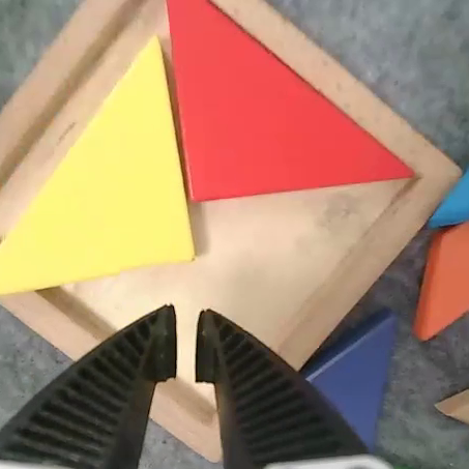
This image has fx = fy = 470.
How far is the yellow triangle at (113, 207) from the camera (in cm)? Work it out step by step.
Real size ≈ 5.0 cm
Edge pixels: (57, 166), (187, 261)
Size in pixels = √((187 − 57)² + (261 − 166)²) = 161 px
Distance = focal length × real size / size in pixels = 470 × 5.0 / 161 = 14.6 cm
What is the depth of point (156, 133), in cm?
14.3
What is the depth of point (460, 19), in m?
0.150
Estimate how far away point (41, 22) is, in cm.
15.1
